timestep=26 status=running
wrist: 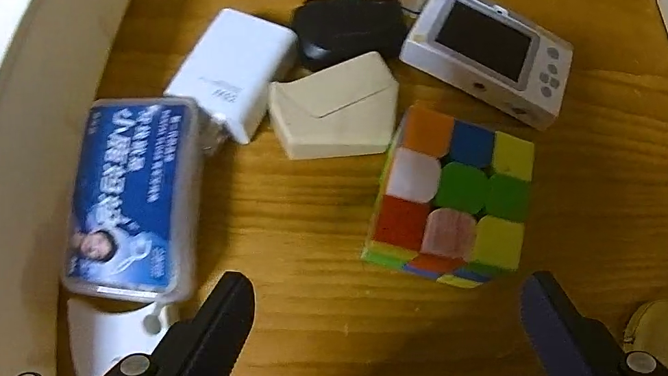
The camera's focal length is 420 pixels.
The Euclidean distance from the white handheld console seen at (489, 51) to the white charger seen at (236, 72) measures 12.9 centimetres.
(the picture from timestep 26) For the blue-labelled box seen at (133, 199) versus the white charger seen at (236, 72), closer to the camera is the blue-labelled box.
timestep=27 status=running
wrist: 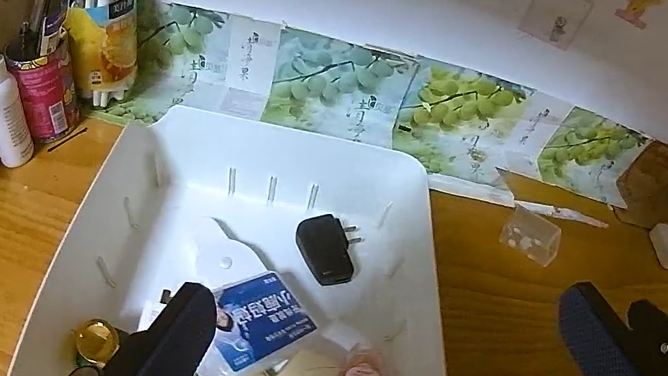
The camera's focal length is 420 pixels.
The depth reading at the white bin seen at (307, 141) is 33.6 centimetres.
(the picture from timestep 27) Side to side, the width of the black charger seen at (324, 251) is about 4.2 centimetres.
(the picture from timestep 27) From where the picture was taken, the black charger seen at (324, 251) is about 33.3 centimetres away.
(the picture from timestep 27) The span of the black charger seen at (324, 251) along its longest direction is 6.2 centimetres.
